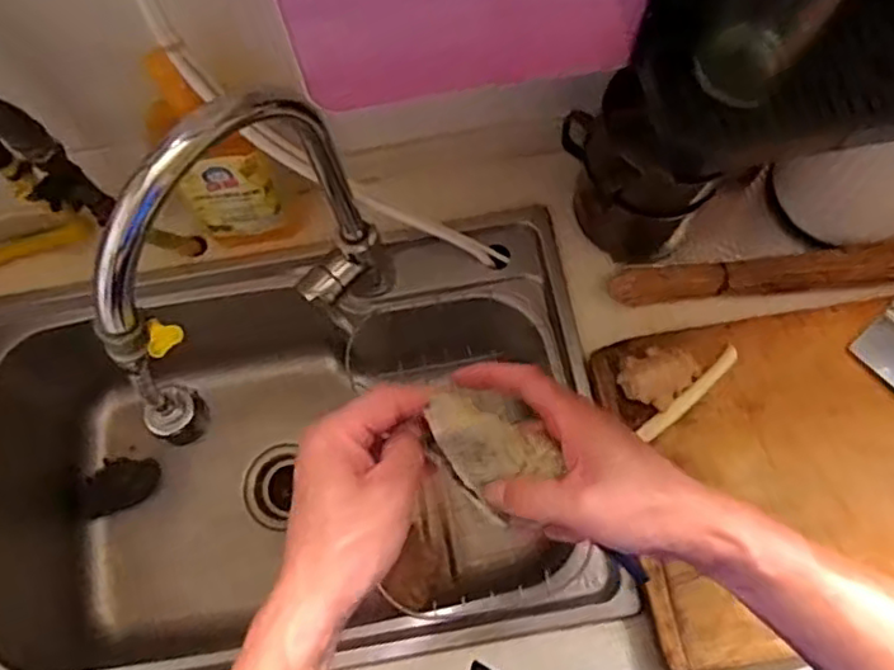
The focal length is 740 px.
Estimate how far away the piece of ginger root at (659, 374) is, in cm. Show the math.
Endpoints: (617, 374), (701, 374)
Physical size ≈ 8.2 cm
Size in the image = 701 − 617 = 84 px
Depth = focal length × physical size ÷ size in the image = 740 × 8.2 ÷ 84 = 72.2 cm
